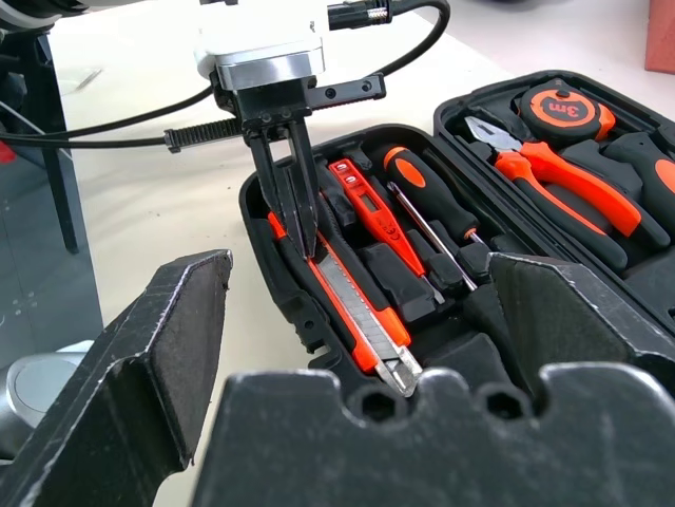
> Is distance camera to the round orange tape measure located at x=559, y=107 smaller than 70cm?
Yes.
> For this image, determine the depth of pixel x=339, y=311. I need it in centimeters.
21.6cm.
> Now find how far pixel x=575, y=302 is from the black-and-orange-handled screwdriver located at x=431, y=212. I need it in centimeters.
19.4cm.
